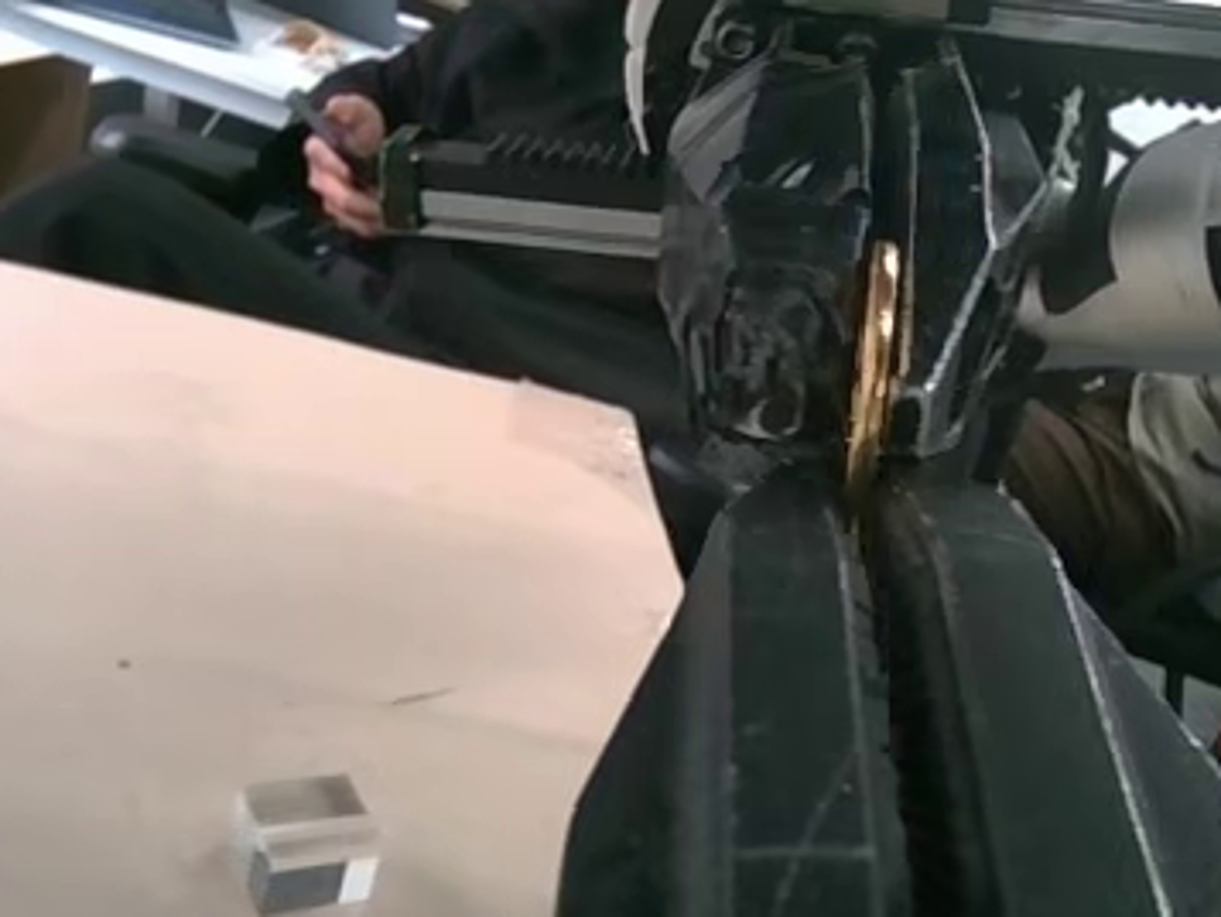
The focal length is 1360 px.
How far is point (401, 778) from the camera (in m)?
0.384
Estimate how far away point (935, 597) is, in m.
0.074
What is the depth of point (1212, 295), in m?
0.296
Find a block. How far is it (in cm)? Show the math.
Pixel: (309, 853)
Edge pixels: (241, 853), (372, 833)
Size in pixels = √((372 - 241)² + (853 - 833)²) = 133 px
True size ≈ 3.1 cm
Distance from the camera = focal length · true size / size in pixels = 1360 · 3.1 / 133 = 31.7 cm
